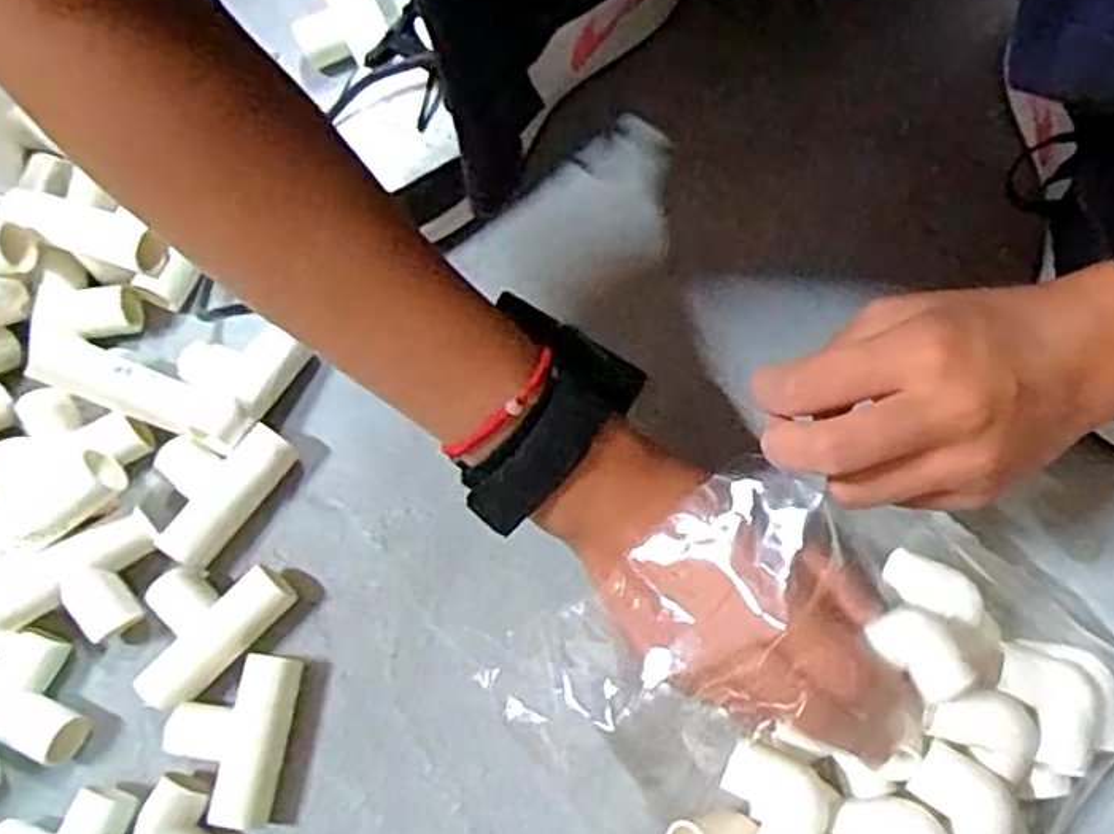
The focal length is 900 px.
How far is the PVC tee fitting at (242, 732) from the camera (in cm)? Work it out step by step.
Endpoints: (255, 653), (215, 828)
Physical span ≈ 8.0 cm
Span in pixels = √((255 - 215)² + (828 - 653)²) = 180 px
Distance = focal length × physical span / span in pixels = 900 × 8.0 / 180 = 40.0 cm
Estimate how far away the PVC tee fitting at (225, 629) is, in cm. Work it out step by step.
Endpoints: (146, 705), (282, 577)
Physical span ≈ 8.5 cm
Span in pixels = √((282 - 146)² + (705 - 577)²) = 187 px
Distance = focal length × physical span / span in pixels = 900 × 8.5 / 187 = 40.9 cm
